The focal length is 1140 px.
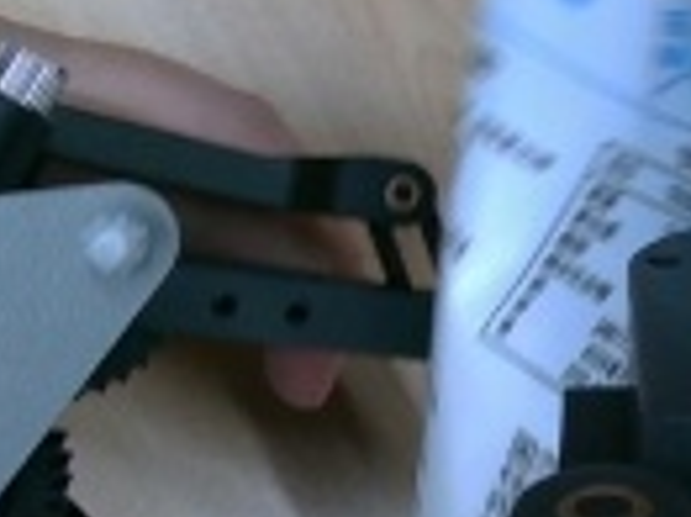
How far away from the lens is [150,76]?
0.19 meters

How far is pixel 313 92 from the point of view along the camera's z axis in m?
0.28

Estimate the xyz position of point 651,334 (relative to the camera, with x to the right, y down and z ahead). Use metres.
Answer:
(0.025, 0.006, 0.089)

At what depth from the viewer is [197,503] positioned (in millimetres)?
279

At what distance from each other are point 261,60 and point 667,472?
0.707 ft

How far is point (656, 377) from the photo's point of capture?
0.269 ft

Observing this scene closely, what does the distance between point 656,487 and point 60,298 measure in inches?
3.50

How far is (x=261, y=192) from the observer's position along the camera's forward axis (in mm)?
177

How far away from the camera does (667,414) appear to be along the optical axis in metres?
0.08

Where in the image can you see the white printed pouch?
(635, 55)

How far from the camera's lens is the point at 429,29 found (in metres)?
0.27

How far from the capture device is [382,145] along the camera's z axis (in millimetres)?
273

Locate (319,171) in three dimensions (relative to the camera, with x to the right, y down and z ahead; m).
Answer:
(-0.003, -0.013, 0.180)
